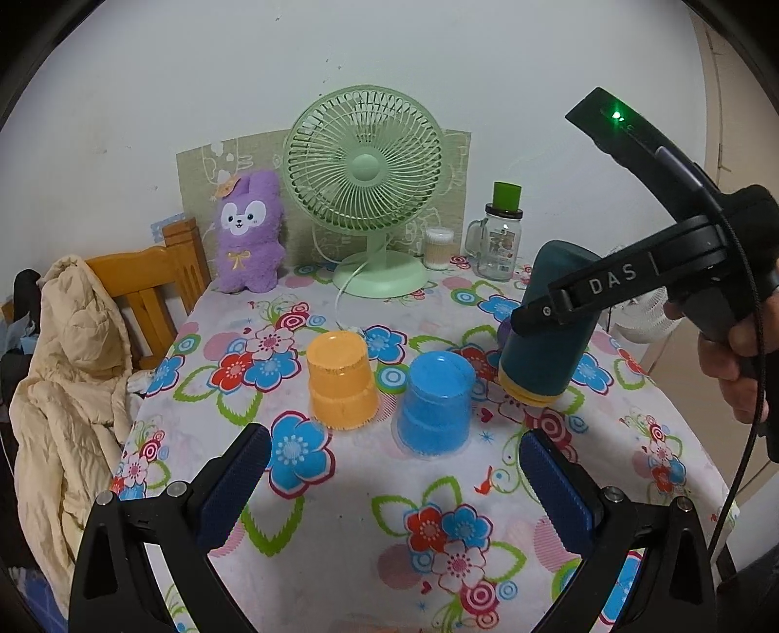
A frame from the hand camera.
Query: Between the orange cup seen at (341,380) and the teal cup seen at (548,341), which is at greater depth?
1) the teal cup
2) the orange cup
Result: 2) the orange cup
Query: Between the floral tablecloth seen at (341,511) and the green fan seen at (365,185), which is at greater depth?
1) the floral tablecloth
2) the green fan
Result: 2) the green fan
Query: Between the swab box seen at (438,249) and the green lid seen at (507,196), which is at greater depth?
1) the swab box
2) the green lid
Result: 1) the swab box
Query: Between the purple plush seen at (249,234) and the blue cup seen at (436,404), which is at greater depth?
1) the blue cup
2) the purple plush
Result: 2) the purple plush
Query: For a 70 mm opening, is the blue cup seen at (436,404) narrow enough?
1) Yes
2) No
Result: 1) Yes
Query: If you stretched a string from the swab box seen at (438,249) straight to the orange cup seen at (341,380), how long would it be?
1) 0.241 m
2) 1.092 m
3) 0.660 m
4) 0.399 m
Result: 4) 0.399 m
